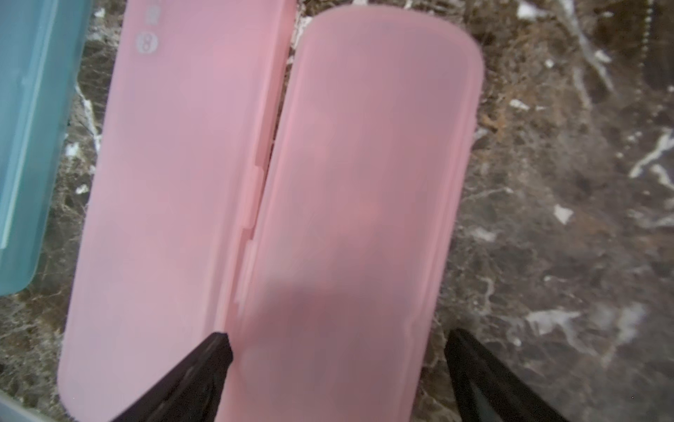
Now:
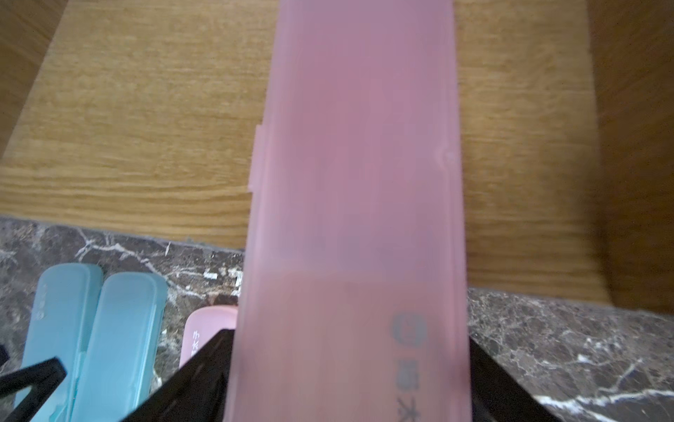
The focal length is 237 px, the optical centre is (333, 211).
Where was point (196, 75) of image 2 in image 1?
out of view
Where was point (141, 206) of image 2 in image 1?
out of view
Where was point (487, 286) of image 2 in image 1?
moved
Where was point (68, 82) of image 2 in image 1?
out of view
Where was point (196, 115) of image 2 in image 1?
out of view
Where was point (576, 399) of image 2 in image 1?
out of view
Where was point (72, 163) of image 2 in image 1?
out of view
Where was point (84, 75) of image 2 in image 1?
out of view
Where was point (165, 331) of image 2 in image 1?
[103, 13]
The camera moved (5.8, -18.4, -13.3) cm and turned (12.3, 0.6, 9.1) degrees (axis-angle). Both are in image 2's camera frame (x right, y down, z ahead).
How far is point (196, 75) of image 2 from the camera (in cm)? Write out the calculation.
In image 1: out of view, so can't triangulate
Depth ≈ 13.0 cm
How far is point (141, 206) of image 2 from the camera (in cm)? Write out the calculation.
In image 1: out of view, so can't triangulate
Depth ≈ 11.7 cm
